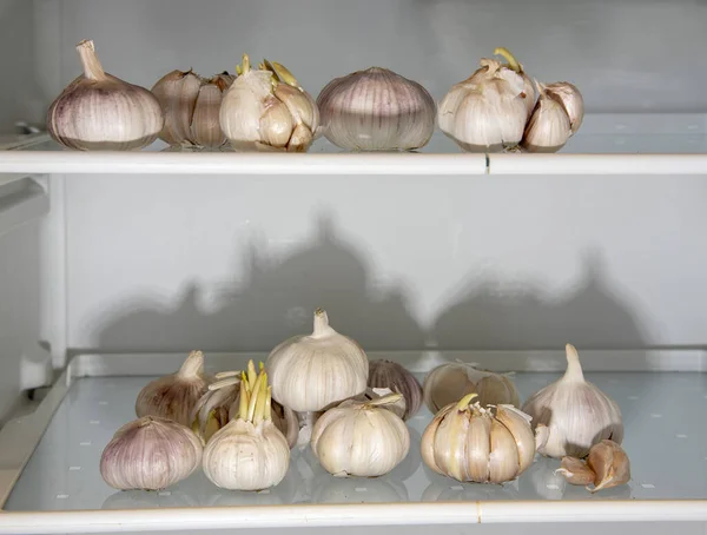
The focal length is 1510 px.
Next: depth of the point at column 239, row 279 minus depth of the point at column 652, row 457.
Approximately 13.4 cm.
Next: depth of the point at column 265, row 21 minus depth of the garlic bulb at column 249, row 443.
Approximately 19.1 cm.
What distance is the point at column 213, row 400 from the camera at?
Approximately 82.5 cm.
